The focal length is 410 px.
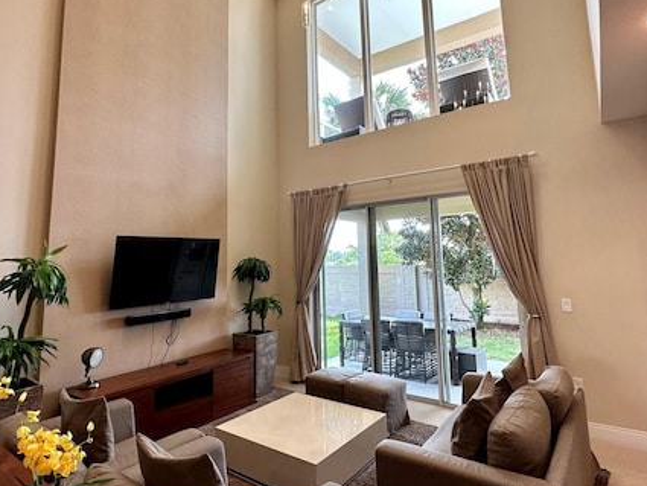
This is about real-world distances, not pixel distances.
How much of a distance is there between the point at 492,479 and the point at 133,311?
12.5 ft

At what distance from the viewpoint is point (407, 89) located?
17.5 feet

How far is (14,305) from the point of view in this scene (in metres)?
3.61

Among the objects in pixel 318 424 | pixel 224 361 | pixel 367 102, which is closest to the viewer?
pixel 318 424

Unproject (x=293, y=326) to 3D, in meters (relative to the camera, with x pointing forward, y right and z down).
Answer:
(6.03, -0.45, 1.19)

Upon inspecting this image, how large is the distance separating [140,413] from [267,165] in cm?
376

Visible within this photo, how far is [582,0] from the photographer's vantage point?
13.2ft

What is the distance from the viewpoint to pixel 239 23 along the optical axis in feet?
19.5

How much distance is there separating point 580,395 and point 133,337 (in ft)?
13.5

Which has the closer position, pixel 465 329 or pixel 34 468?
pixel 34 468

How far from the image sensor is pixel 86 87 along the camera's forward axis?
406 cm

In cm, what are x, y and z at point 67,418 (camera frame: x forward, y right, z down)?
(259, -159, 107)

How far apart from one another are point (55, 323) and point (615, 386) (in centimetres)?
521

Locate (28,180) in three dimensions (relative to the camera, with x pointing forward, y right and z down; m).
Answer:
(3.72, -2.76, -0.60)

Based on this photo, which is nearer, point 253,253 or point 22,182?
point 22,182

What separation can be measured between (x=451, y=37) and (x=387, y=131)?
143 cm

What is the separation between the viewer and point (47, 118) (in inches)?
152

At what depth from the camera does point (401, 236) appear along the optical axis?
520 centimetres

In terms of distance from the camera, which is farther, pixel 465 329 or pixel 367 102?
pixel 367 102

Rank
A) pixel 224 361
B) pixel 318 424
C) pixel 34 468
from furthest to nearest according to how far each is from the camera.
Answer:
pixel 224 361, pixel 318 424, pixel 34 468

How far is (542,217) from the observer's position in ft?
13.8

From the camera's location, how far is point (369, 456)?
3266 mm

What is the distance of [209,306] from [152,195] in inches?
61.4
